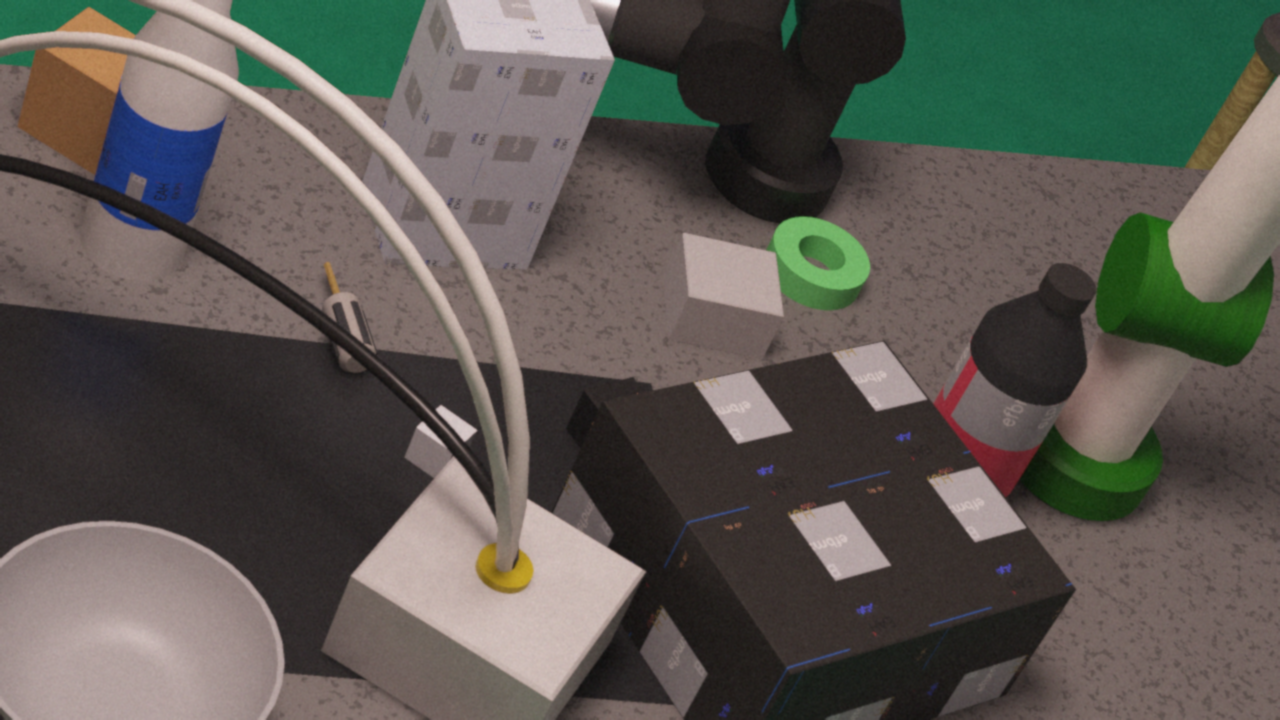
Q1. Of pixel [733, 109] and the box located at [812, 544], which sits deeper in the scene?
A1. Pixel [733, 109]

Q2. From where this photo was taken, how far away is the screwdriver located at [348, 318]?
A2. 1.58 m

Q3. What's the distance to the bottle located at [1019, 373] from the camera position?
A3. 1.59 m

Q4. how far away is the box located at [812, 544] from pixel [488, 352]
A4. 0.26 m

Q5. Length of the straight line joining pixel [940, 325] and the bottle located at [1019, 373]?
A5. 0.20 m

